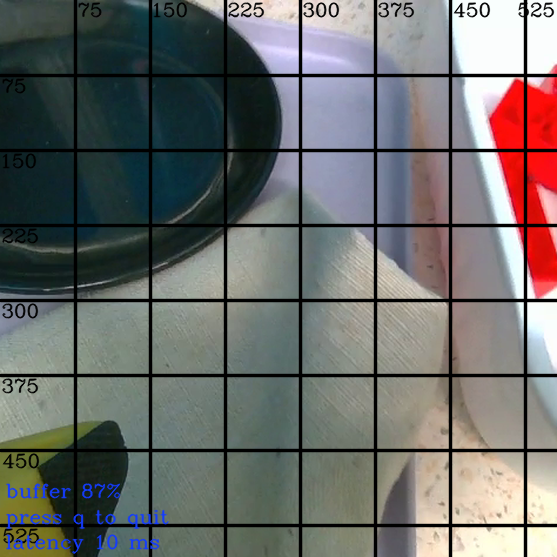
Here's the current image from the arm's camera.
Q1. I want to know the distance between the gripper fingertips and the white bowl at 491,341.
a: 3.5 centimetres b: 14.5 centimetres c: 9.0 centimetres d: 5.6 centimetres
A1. d

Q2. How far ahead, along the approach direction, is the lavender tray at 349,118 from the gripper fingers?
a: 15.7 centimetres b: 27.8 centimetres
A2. a

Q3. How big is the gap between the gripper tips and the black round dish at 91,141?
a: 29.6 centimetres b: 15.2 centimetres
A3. b

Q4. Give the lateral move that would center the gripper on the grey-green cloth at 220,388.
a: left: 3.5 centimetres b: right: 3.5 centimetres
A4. a

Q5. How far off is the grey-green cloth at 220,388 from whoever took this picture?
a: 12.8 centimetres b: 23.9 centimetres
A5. a

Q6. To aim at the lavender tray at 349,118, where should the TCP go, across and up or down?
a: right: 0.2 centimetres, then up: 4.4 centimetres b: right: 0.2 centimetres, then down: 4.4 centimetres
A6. a

